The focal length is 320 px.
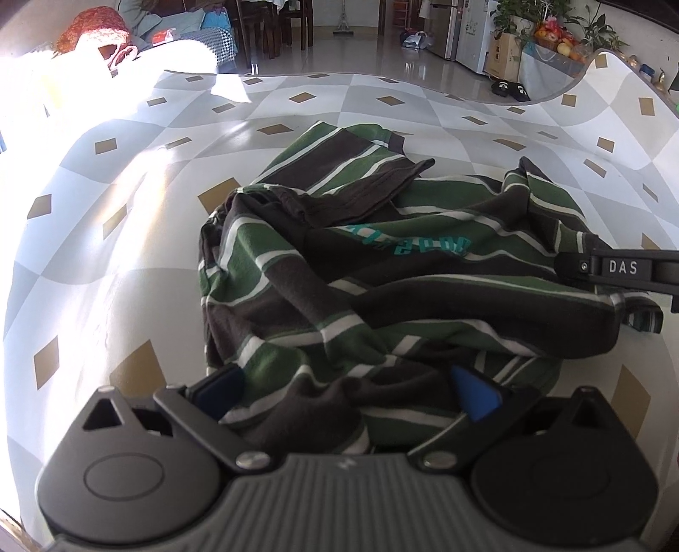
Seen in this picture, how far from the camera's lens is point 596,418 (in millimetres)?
65

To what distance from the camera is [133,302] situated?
0.664 ft

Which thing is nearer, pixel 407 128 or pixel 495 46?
pixel 407 128

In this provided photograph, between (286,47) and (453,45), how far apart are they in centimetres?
151.3

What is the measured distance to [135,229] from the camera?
0.27m

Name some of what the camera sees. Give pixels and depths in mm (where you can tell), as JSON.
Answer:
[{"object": "crumpled green-and-brown striped shirt", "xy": [382, 263], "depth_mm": 194}, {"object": "fridge", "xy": [456, 25]}]

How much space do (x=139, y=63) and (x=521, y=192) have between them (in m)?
1.23

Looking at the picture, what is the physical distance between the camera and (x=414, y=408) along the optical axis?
0.423 ft

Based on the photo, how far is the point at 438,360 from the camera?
0.15 metres

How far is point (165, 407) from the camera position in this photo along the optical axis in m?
0.08

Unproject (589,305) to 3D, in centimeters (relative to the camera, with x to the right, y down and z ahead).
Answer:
(13.1, 0.7, 13.4)

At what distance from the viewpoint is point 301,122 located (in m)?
0.43

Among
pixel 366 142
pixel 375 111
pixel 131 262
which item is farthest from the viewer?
pixel 375 111

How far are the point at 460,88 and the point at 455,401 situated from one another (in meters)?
2.32

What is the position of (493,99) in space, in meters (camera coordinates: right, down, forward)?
(0.900, -1.188, 1.522)

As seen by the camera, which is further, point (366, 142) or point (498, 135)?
point (498, 135)

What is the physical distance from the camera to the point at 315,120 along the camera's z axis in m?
0.44

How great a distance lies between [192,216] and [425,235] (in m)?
0.20
